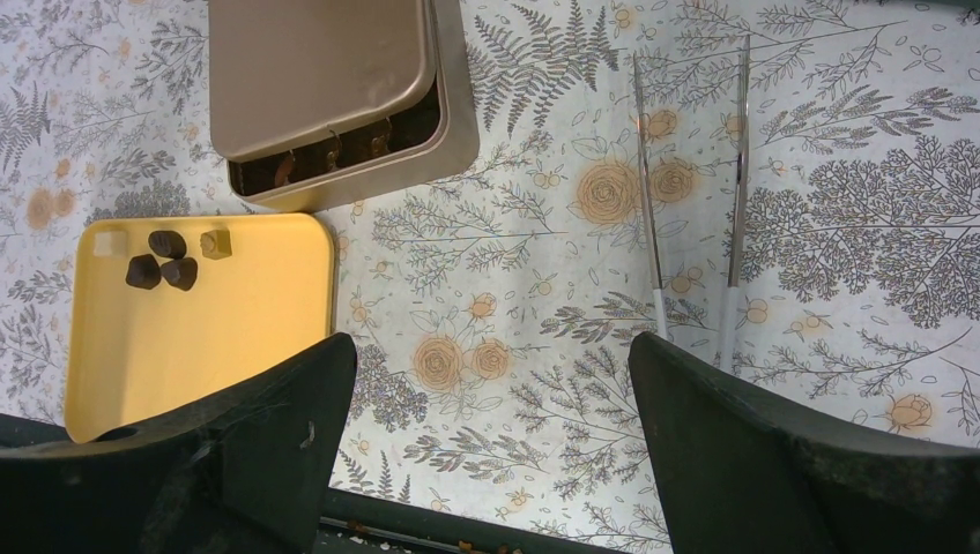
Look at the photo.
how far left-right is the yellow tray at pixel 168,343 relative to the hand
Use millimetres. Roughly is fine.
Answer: Left by 304 millimetres
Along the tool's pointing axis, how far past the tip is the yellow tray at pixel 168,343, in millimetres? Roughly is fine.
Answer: 171 millimetres
